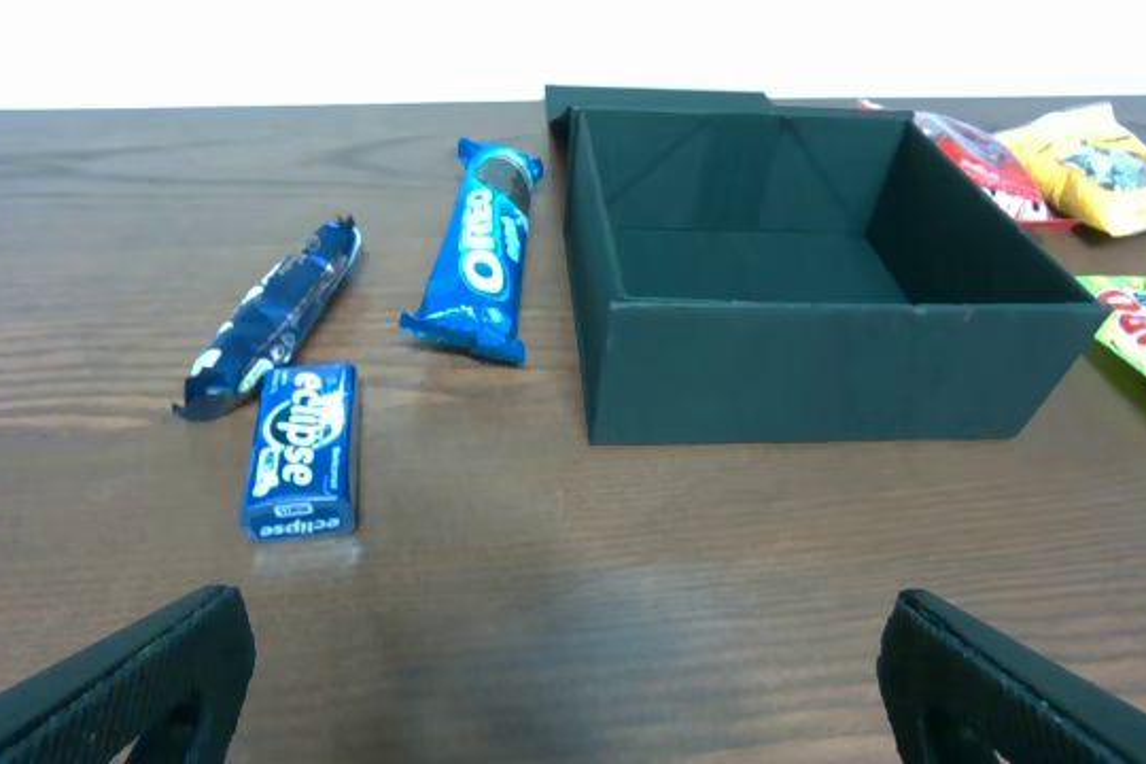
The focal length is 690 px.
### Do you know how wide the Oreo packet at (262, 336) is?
3.2 cm

